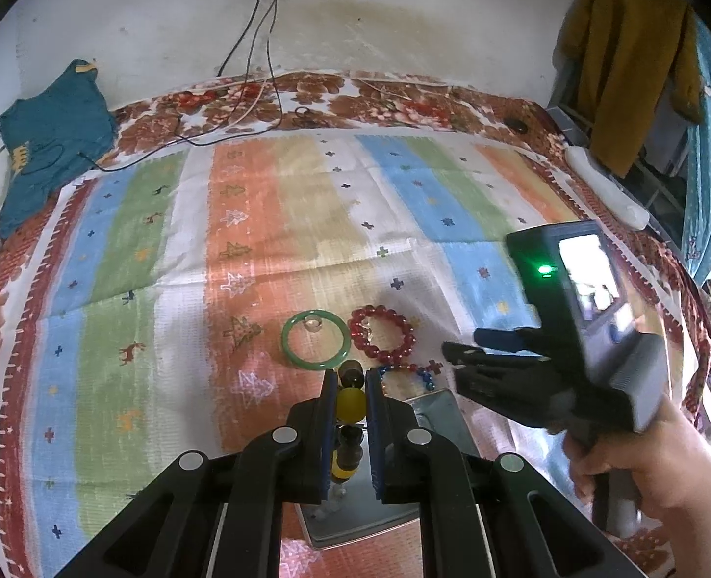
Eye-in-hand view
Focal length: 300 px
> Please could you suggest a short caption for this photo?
Two grippers and bracelets on a striped cloth
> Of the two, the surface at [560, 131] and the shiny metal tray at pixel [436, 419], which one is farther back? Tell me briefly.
The surface at [560, 131] is farther.
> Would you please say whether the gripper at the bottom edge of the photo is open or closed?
Mostly closed, around some beads
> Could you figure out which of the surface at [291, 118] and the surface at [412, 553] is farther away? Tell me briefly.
The surface at [291, 118] is the more distant one.
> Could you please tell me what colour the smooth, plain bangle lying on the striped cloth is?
The smooth bangle is green.
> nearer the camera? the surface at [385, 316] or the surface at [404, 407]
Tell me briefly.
Pretty sure it's the surface at [404, 407].
